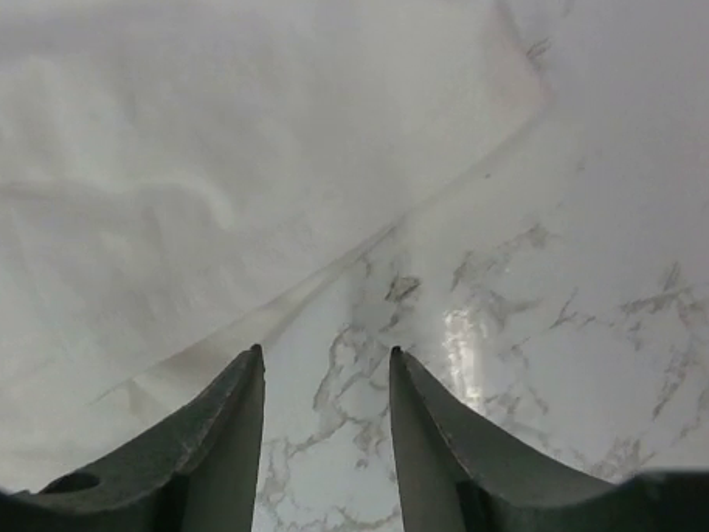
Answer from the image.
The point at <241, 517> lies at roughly 10.7 centimeters from the camera.
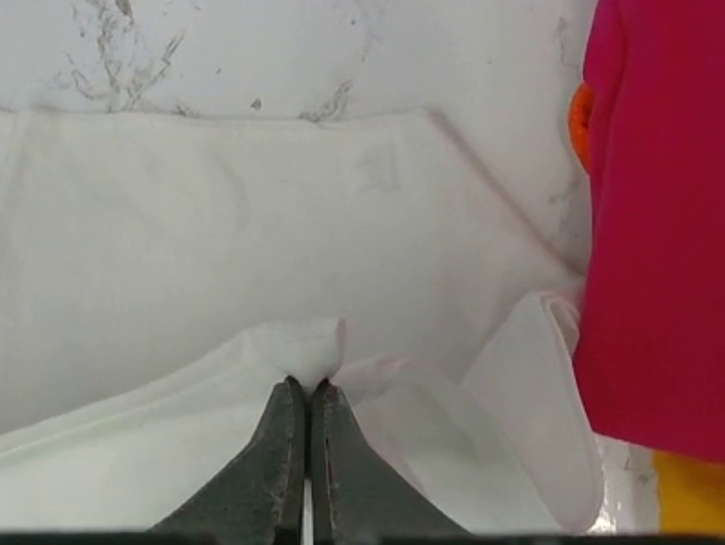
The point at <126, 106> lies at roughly 35.3 centimeters from the camera.
